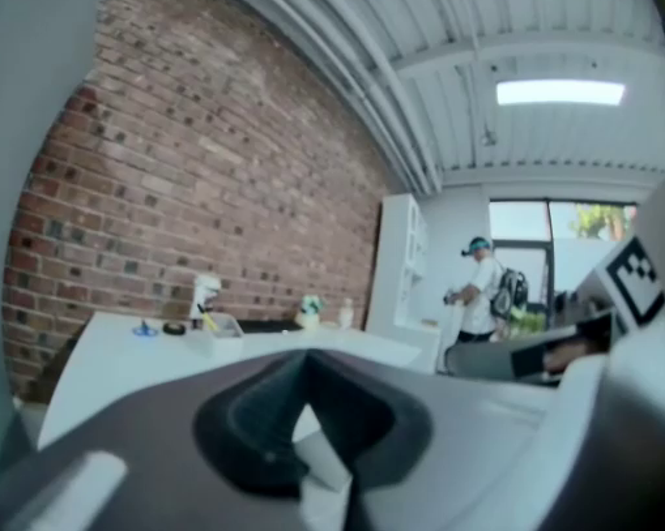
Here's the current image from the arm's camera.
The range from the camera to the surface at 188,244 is 0.59 m.
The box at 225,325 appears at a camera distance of 0.53 m.
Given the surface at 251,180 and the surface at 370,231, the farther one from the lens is the surface at 370,231.
